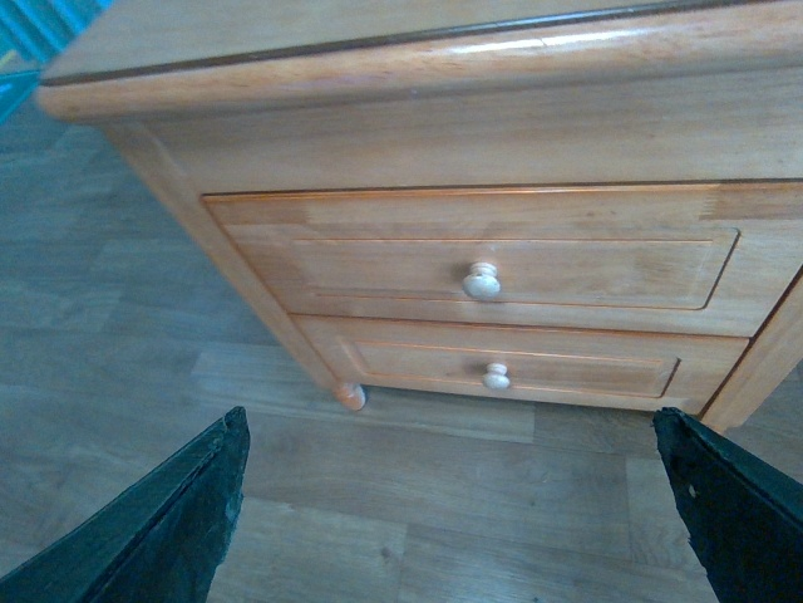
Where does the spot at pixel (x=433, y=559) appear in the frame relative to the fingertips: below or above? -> Below.
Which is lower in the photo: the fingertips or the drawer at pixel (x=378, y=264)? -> The fingertips.
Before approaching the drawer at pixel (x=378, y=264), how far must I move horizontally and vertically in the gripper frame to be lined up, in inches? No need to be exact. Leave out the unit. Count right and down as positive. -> (-1, 3)
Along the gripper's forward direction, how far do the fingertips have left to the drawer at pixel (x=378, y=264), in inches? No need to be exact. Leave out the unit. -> 10
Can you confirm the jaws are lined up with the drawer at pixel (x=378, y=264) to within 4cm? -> Nope.
